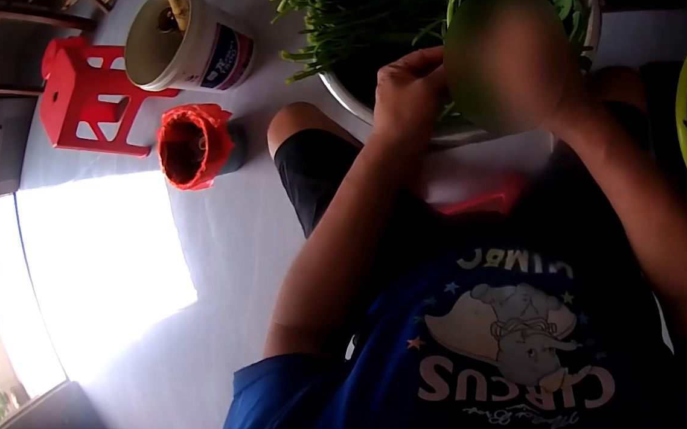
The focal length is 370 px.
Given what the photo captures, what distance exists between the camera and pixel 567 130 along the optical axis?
0.980ft

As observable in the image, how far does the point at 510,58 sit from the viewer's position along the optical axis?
29.7cm

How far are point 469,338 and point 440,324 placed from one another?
2.7cm

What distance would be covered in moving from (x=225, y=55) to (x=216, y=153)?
0.983ft

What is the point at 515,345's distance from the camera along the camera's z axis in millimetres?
261

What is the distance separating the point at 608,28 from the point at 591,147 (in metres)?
0.814

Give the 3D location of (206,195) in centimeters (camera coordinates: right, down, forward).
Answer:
(-53.1, -7.5, 136.0)

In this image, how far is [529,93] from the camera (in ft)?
0.980

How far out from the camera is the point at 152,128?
4.802 ft

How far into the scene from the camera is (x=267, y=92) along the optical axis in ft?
4.059

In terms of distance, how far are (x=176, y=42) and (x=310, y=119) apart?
0.778 meters

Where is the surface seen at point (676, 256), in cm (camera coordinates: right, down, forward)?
(29.4, 3.5, 23.2)

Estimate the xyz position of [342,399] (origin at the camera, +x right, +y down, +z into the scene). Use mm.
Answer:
(-6, 124, 232)

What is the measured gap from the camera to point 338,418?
215 mm

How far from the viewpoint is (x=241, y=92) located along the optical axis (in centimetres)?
123.0

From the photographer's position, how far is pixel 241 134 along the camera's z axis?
119.3cm
